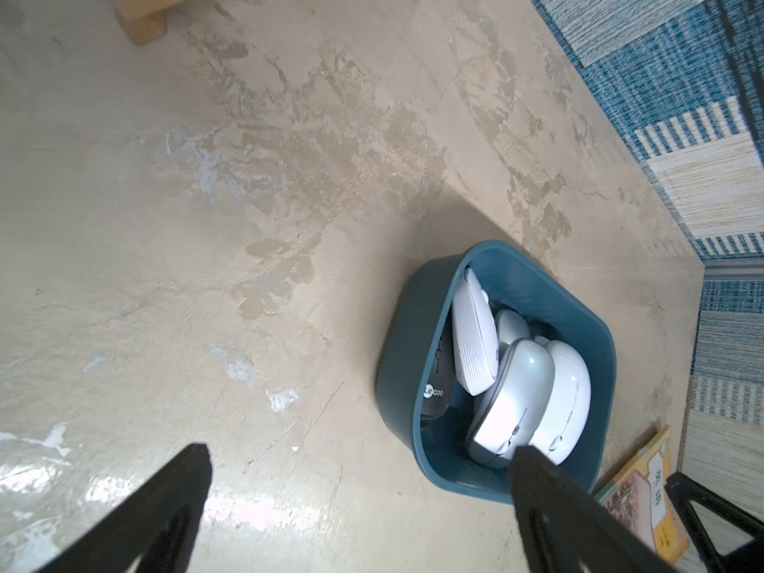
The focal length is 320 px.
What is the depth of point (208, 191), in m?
0.20
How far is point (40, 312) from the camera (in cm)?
15.7
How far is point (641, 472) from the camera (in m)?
0.49
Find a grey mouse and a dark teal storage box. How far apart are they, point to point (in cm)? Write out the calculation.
Grey mouse: pixel (514, 402), depth: about 27.0 cm
Dark teal storage box: pixel (517, 285), depth: about 28.2 cm
Offset across the image: about 9.3 cm
Depth offset = 28.2 - 27.0 = 1.2 cm
Total distance = sqrt(offset across the image^2 + depth offset^2) = sqrt(9.3^2 + 1.2^2) = 9.4 cm
